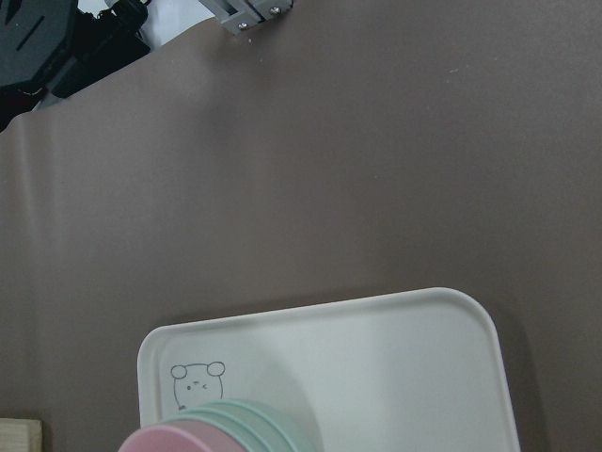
pixel (x=181, y=242) range from camera (inches)	16
pixel (x=585, y=67) camera distance (inches)	11
pixel (x=407, y=290) z-depth (inches)	12
which nearer pixel (x=438, y=200) vs pixel (x=258, y=192)	pixel (x=438, y=200)
